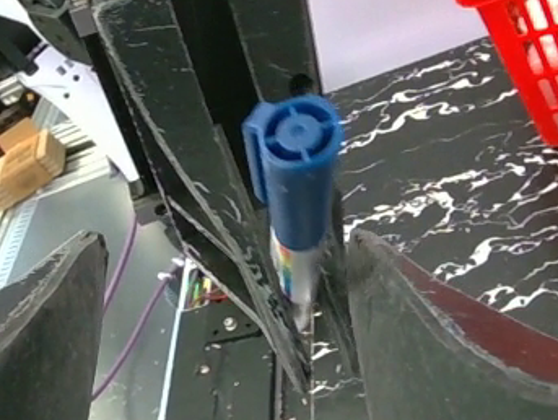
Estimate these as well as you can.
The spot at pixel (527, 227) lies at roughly 61.6 cm from the camera.
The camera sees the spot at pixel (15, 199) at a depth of 108.1 cm.
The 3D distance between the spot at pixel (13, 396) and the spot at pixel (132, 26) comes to 11.5 cm.
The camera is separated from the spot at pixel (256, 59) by 18.1 cm.
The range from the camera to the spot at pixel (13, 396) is 8.3 cm.
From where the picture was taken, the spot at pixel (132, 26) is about 17.0 cm away.
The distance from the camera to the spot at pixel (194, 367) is 68.8 cm.
